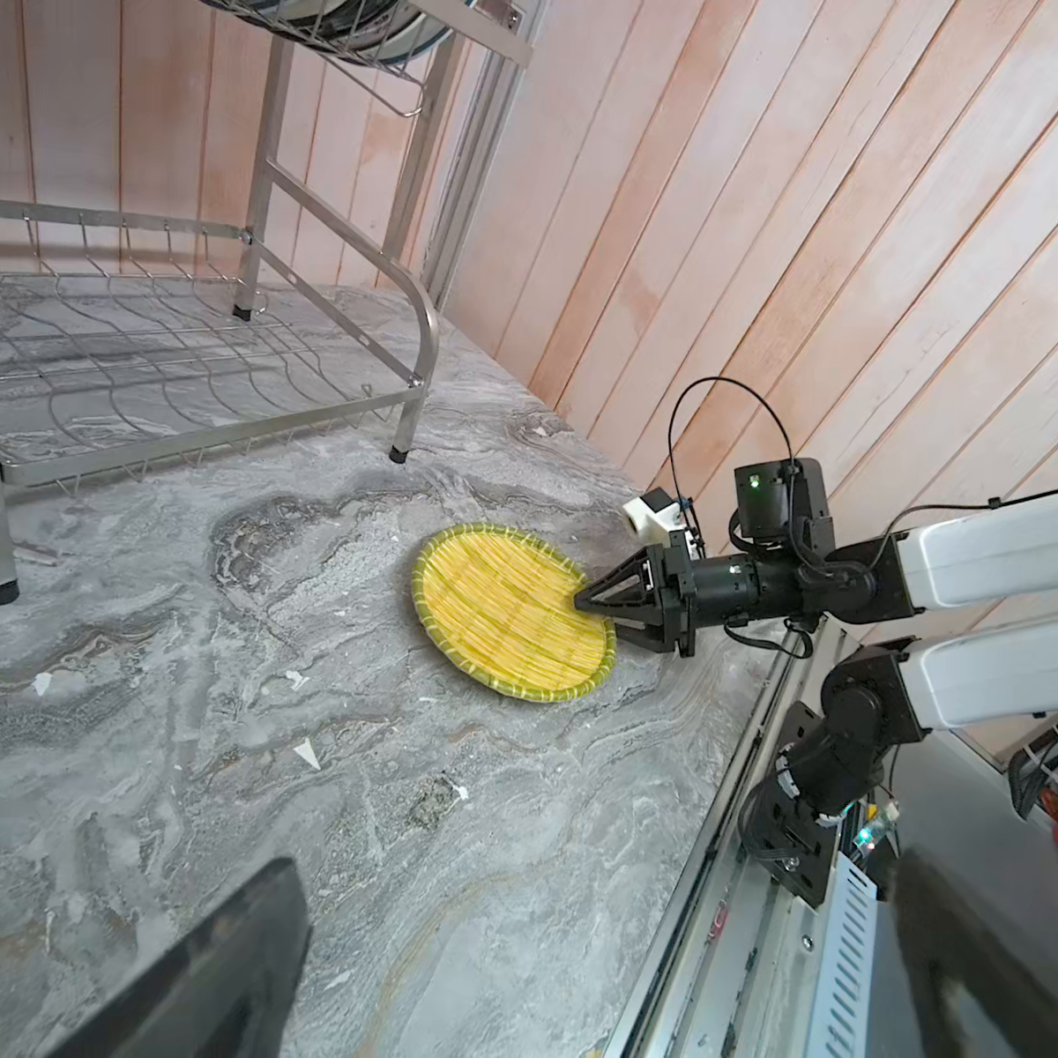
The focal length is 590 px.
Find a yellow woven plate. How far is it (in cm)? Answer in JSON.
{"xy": [494, 582], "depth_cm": 50.0}
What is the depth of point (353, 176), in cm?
72.6
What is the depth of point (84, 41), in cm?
47.1
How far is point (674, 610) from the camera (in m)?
0.480
